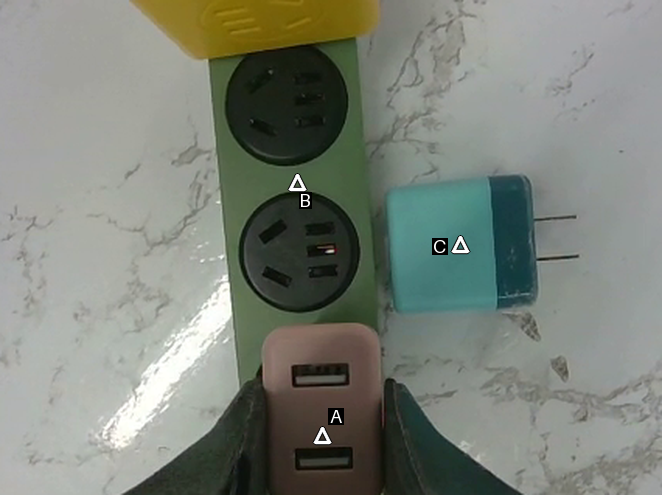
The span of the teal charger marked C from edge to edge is 1.8 in.
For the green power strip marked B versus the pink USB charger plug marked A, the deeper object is the green power strip.
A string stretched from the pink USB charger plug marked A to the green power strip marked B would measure 3.4 in.
